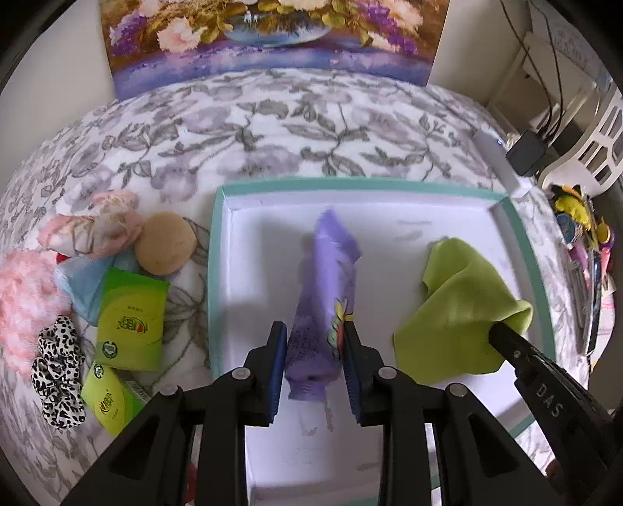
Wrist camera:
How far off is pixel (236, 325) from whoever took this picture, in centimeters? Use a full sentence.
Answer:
The distance from the camera to pixel (236, 325) is 15.0 centimeters.
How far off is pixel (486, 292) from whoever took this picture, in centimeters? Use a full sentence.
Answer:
Pixel (486, 292) lies at roughly 13.0 centimeters from the camera.
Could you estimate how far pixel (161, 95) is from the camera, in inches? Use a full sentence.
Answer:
Along the camera's viewing axis, pixel (161, 95) is 10.1 inches out.
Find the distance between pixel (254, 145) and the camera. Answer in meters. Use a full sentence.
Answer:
The camera sees pixel (254, 145) at a depth of 0.213 meters.
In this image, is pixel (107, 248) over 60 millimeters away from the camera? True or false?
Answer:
true
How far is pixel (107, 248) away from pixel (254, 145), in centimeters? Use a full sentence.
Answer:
The segment joining pixel (107, 248) and pixel (254, 145) has a length of 16.7 centimeters.
